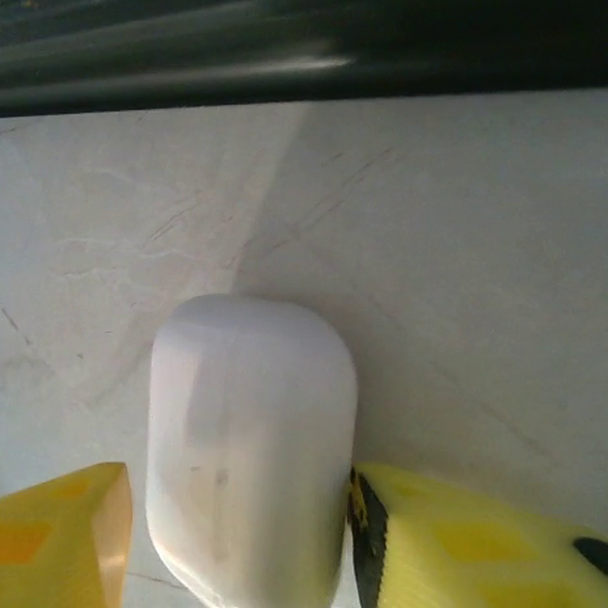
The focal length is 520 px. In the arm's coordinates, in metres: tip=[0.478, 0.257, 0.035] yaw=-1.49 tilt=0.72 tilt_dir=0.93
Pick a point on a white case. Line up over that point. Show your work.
White case: at (250, 425)
Going straight down, the gripper lands at: (239, 489)
Offset right in the image ≈ 0.006 m
Offset up in the image ≈ 0.014 m
Image right, in the arm's axes = (cos(yaw), sin(yaw)) = (cos(-1.49), sin(-1.49)) = (0.081, -0.997)
Image up, in the arm's axes = (-sin(yaw), cos(yaw)) = (0.997, 0.081)
Move = offset right · image right + offset up · image up = 0.006 · (0.081, -0.997) + 0.014 · (0.997, 0.081) = (0.014, -0.005) m
Goal = tip + move = (0.478, 0.257) + (0.014, -0.005) = (0.492, 0.252) m
Length of the move = √(0.014² + (-0.005)²) = 0.015 m
Lined up before moving (within 0.02 m)? 0.015 < 0.02, so yes
